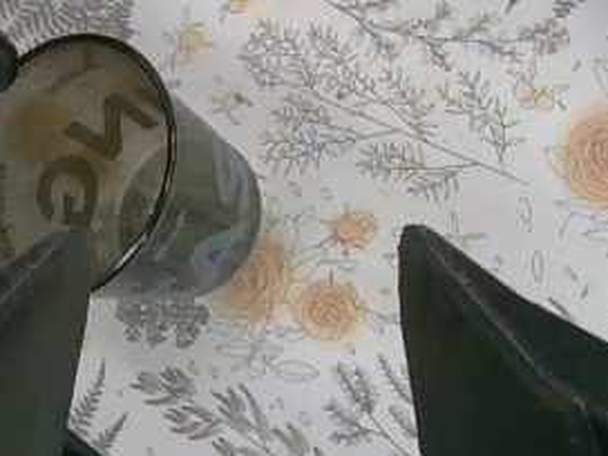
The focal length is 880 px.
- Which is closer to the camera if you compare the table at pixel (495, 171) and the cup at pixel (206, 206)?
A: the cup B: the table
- A
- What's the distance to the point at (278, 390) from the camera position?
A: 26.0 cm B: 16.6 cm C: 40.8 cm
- C
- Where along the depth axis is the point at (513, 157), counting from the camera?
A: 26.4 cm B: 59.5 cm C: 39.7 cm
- C
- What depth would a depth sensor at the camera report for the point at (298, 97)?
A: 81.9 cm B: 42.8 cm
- B
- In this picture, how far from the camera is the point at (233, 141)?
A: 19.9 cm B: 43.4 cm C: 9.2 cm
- B
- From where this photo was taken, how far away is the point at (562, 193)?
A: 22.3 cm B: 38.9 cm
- B
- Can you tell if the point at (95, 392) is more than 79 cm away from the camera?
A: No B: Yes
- A
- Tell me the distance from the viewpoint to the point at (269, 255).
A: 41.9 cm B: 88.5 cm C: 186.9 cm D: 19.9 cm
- A
